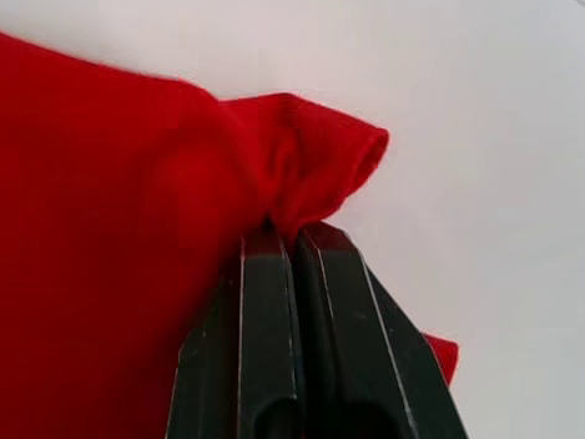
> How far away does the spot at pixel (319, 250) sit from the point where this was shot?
~7.5 centimetres
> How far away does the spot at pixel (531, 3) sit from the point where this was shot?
~14.1 centimetres
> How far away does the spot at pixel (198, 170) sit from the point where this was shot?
~8.7 centimetres
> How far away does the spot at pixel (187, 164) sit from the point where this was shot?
~8.7 centimetres
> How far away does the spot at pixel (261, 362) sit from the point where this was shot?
~5.9 centimetres
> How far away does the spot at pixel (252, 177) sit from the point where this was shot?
~8.9 centimetres
